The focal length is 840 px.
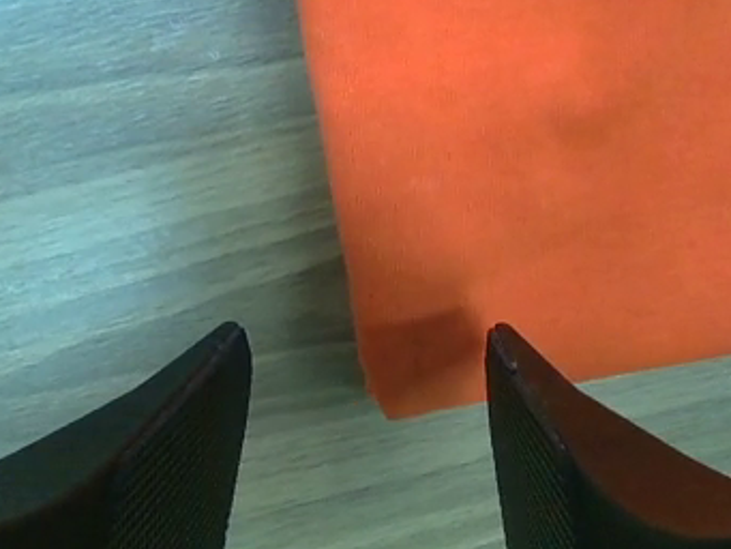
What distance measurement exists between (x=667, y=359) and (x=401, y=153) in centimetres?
6.9

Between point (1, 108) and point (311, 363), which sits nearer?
point (1, 108)

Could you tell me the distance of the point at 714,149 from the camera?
0.490 ft

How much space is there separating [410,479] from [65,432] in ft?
0.333

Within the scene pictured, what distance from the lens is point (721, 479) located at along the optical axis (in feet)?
0.263

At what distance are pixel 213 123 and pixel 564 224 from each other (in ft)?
0.221

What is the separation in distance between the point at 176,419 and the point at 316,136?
70mm

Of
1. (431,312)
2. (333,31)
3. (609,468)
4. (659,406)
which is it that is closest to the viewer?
(609,468)

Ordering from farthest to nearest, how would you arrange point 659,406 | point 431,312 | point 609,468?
point 659,406, point 431,312, point 609,468

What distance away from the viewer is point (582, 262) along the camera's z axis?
0.157 meters

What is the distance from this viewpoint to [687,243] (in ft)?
0.512

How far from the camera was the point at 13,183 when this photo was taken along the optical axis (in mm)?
156

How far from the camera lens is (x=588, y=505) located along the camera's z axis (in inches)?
2.85

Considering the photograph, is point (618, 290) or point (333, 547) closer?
point (618, 290)

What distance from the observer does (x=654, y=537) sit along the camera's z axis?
5.4 centimetres

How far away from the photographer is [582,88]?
14.4 cm

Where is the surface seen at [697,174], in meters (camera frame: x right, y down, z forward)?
(0.061, -0.018, 0.151)

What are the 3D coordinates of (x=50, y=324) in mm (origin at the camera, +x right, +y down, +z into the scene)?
(-62, 10, 167)

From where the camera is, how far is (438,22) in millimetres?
138

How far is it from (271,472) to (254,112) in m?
0.077

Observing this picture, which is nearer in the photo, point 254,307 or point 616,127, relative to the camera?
point 616,127

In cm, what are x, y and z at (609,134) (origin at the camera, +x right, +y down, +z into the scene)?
(4.4, -2.5, 14.7)
